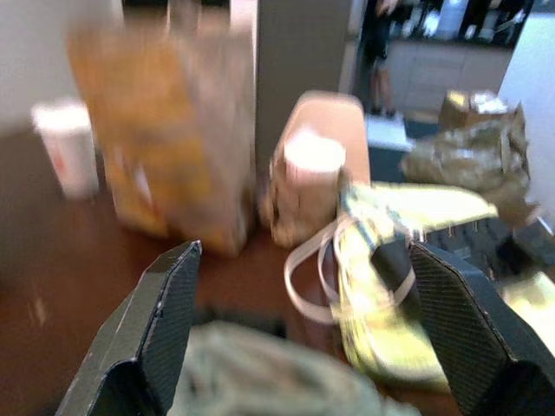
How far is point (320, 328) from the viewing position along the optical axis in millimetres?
354

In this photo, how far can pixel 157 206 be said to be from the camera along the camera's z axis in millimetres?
418

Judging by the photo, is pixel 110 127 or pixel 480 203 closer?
pixel 110 127

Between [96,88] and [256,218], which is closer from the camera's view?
[96,88]

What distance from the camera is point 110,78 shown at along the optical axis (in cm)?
32.8

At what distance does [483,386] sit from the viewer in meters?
0.074

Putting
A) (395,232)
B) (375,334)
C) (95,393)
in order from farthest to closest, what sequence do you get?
(395,232) > (375,334) > (95,393)

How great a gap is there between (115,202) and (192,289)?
0.416m

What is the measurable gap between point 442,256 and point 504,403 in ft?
0.122

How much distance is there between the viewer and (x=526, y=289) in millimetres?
352

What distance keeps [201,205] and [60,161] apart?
1.000ft

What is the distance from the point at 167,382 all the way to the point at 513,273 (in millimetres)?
361

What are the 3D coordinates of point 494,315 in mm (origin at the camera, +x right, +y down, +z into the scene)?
(46, 24, 75)

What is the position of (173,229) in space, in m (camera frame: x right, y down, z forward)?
(-0.129, 0.031, 0.438)

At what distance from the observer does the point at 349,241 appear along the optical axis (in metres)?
0.438

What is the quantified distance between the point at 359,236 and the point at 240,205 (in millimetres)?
155

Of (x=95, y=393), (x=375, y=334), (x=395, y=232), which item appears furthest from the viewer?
(x=395, y=232)

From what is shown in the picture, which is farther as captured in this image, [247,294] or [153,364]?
[247,294]

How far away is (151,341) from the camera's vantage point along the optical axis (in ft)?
0.234

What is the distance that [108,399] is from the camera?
6.3cm

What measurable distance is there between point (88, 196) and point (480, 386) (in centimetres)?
58.0

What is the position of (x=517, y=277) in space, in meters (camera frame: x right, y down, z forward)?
(0.228, 0.070, 0.333)

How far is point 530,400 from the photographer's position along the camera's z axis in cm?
6.9
